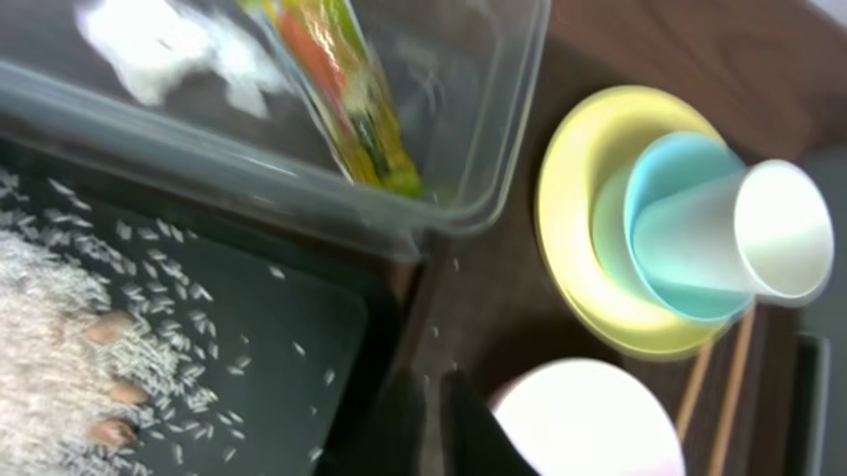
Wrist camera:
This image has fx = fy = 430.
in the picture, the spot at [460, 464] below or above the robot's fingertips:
Below
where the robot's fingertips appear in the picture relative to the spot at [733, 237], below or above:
Below
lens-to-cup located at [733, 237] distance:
0.215 metres
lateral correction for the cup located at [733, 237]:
Right
